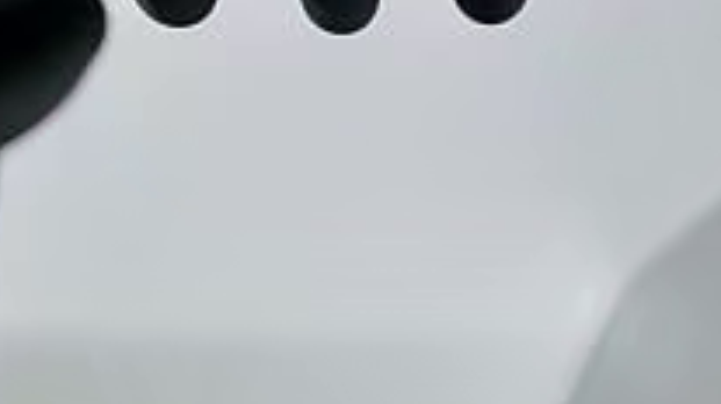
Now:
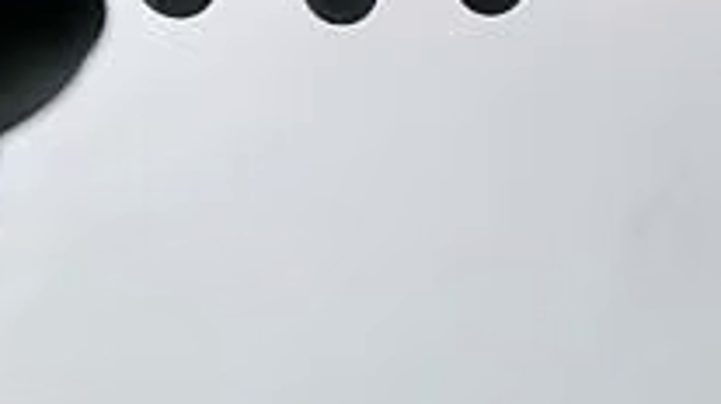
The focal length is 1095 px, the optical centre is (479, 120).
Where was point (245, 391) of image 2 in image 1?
out of view
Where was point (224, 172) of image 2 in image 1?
out of view
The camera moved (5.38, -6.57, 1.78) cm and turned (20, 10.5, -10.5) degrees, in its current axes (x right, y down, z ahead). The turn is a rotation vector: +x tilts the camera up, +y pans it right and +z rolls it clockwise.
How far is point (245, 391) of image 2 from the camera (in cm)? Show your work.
In image 1: out of view, so can't triangulate
Depth ≈ 95.8 cm
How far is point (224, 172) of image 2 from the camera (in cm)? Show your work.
In image 1: out of view, so can't triangulate
Depth ≈ 105.6 cm
